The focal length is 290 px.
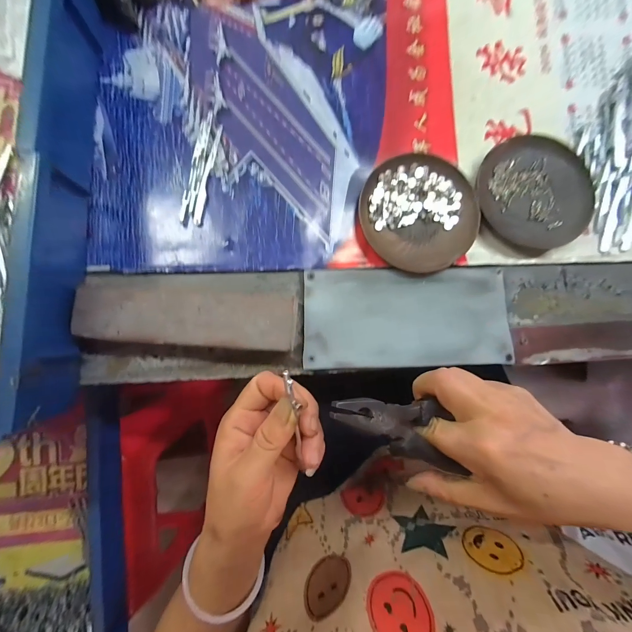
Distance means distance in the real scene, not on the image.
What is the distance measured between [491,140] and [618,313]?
0.221 m

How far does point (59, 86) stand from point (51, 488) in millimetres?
502

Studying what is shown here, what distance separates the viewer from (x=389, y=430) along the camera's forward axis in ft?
0.664

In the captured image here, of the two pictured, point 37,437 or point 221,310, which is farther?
point 37,437

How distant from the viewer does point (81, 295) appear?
0.246 metres

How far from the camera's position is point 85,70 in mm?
272

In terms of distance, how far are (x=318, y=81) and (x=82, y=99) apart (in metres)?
0.227

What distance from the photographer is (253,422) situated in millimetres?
209

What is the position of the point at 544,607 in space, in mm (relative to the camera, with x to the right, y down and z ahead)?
(153, 195, 194)

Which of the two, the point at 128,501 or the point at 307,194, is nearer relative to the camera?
the point at 307,194

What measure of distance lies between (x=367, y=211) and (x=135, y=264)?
0.230 m

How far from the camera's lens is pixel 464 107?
0.308m

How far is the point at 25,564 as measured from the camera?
0.413 meters

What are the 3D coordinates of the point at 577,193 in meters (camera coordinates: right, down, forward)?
(0.264, -0.124, 0.292)

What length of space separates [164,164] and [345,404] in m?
0.288

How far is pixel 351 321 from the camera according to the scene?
0.272 meters

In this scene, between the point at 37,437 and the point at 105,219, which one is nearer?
the point at 105,219

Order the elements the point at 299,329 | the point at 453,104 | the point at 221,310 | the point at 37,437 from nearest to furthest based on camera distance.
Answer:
the point at 221,310
the point at 299,329
the point at 453,104
the point at 37,437

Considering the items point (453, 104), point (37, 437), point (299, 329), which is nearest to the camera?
point (299, 329)

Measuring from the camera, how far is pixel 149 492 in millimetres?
471

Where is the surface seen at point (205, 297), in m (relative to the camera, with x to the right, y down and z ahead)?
(-0.096, -0.016, 0.251)

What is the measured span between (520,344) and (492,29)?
34.4cm

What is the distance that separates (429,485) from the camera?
22.2 cm
